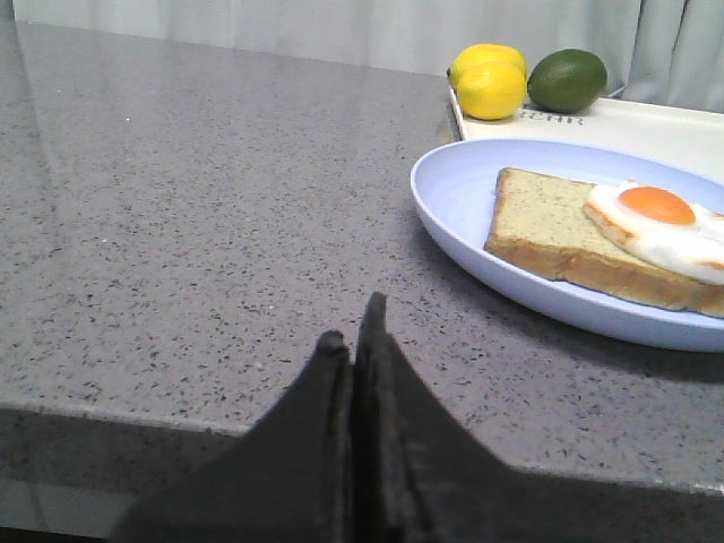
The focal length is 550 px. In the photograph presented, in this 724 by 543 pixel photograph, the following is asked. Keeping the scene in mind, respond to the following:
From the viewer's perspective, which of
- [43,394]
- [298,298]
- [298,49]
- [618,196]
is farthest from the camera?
[298,49]

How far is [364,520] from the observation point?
83 millimetres

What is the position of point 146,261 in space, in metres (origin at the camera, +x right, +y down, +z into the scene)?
(-0.104, 0.007, 0.267)

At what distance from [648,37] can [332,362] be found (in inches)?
29.94

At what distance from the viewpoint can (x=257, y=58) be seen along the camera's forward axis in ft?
2.324

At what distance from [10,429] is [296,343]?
0.101 metres

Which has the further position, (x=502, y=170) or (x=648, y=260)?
(x=502, y=170)

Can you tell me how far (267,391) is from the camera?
0.199 metres

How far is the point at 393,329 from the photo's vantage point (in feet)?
0.786

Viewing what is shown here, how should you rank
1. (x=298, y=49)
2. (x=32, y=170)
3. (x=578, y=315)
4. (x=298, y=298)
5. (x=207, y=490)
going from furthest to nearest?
(x=298, y=49)
(x=32, y=170)
(x=298, y=298)
(x=578, y=315)
(x=207, y=490)

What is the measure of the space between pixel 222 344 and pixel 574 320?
0.483ft

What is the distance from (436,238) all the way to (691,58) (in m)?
0.630

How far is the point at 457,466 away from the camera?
0.226ft

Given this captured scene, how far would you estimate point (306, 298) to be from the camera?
0.254 meters

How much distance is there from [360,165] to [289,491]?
1.189 ft

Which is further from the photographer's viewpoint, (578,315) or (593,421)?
(578,315)

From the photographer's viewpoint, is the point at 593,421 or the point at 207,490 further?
the point at 593,421

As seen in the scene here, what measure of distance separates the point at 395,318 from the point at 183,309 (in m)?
0.092

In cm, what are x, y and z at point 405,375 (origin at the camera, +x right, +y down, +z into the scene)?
(0.7, 2.2, 9.6)

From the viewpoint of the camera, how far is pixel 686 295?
26.4 cm

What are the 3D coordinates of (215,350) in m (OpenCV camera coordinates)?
(-0.057, 0.040, 0.217)

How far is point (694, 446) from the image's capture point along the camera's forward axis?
19.8cm

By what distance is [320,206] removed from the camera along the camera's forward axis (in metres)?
0.344
